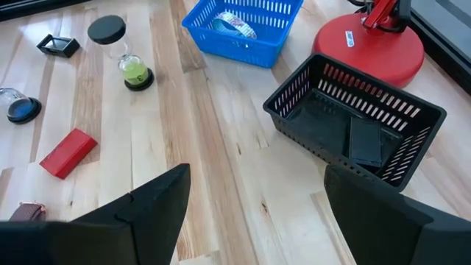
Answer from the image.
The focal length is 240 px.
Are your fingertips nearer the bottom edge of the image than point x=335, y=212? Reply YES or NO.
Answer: NO
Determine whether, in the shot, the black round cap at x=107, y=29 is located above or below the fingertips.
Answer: Above
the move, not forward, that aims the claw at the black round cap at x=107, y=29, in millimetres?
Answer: Left by 170mm and up by 73mm
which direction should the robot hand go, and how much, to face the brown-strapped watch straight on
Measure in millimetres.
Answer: Left by 238mm and down by 118mm
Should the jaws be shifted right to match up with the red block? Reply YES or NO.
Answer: NO
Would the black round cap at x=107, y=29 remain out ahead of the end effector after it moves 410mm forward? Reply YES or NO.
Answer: NO
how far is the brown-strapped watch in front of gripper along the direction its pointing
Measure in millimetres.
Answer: About 119mm
